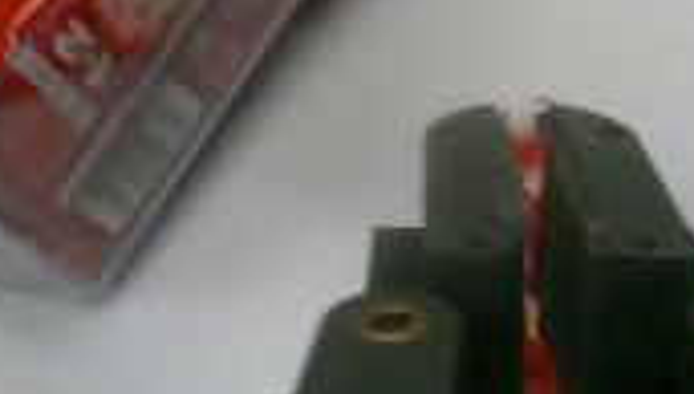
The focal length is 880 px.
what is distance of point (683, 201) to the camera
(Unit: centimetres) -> Approximately 19.0 centimetres.
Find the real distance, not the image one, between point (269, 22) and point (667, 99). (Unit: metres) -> The distance is about 0.098 metres.
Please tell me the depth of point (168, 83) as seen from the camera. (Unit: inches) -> Depth: 7.4 inches.
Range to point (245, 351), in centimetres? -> I'd estimate 18.6 centimetres.
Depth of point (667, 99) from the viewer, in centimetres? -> About 20.7 centimetres from the camera.
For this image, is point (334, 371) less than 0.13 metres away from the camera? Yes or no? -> Yes
